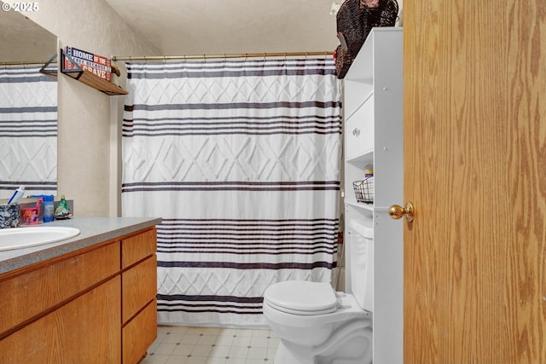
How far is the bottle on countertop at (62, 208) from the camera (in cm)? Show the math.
Endpoints: (63, 194), (63, 219)
Real span ~ 14.8 cm
Span in pixels = 219 - 194 = 25 px
Focal length ~ 290 px
Depth = focal length * real span / span in pixels = 290 * 14.8 / 25 = 171.7 cm
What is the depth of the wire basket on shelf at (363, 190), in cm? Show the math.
Endpoints: (371, 176), (371, 204)
Real span ~ 14.9 cm
Span in pixels = 204 - 176 = 28 px
Depth = focal length * real span / span in pixels = 290 * 14.9 / 28 = 154.3 cm
